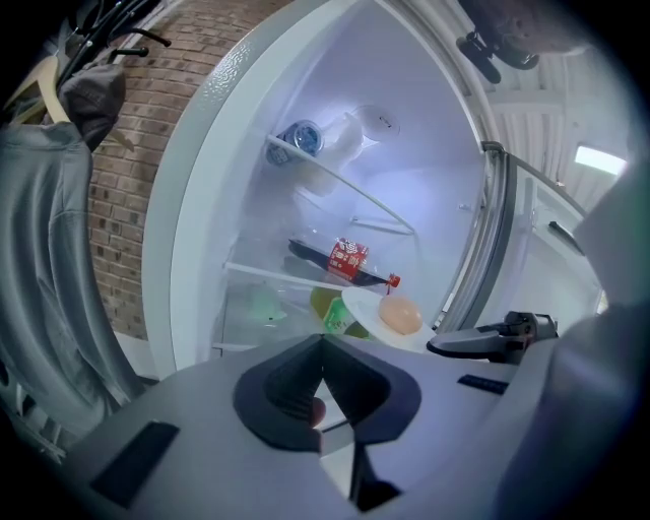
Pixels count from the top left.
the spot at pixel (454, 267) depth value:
11.2in
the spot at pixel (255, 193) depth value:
16.9in
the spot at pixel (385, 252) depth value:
17.8in
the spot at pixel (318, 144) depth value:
9.6in
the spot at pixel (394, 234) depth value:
17.3in
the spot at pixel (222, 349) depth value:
9.3in
